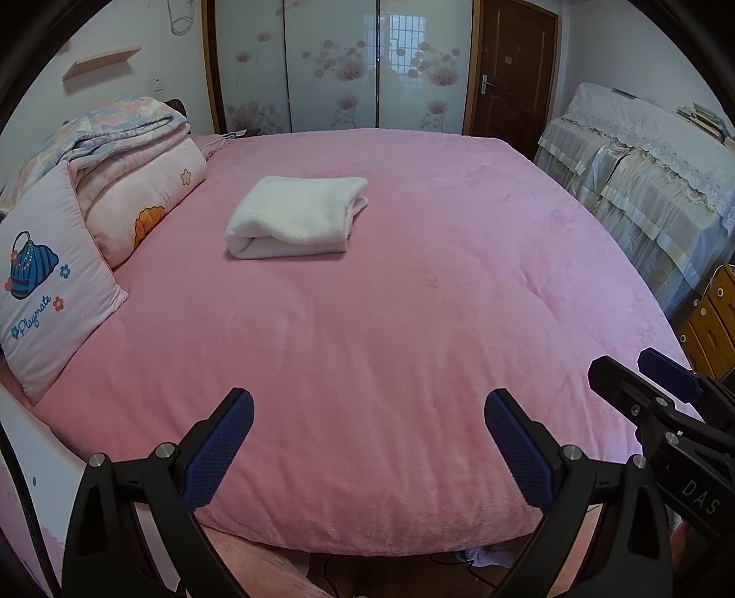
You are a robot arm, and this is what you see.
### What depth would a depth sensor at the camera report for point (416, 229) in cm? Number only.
60.5

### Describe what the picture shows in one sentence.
A wide bed with a pink plush cover holds a folded white cloth and some pillows, with floral sliding panels and a brown door behind it and dark gripper jaws in the foreground.

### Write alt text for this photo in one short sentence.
A gripper's view of a bedroom with a folded white item on a pink bed.

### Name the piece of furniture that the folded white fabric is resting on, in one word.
Bed

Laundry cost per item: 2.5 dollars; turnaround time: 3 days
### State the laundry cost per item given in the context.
2.5 dollars

